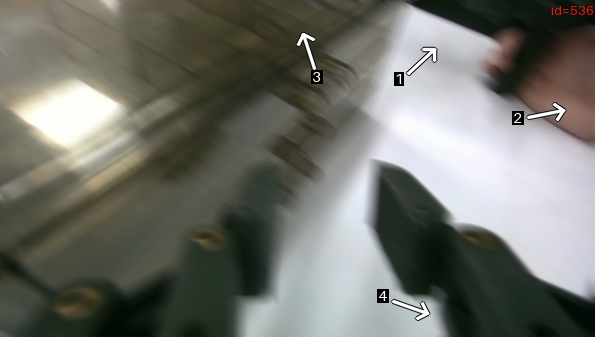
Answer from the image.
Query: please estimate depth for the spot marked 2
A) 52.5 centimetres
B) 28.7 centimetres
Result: B
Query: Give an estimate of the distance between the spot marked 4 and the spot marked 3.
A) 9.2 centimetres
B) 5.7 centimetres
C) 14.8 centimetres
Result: C
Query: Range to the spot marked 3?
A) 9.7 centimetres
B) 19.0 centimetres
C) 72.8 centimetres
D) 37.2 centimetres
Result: A
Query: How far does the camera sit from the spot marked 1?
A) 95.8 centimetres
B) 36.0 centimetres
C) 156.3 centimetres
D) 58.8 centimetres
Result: B
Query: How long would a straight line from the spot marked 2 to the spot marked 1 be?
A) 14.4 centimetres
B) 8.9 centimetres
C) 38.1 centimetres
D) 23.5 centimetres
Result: A
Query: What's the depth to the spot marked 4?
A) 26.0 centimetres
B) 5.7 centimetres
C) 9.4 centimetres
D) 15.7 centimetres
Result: D
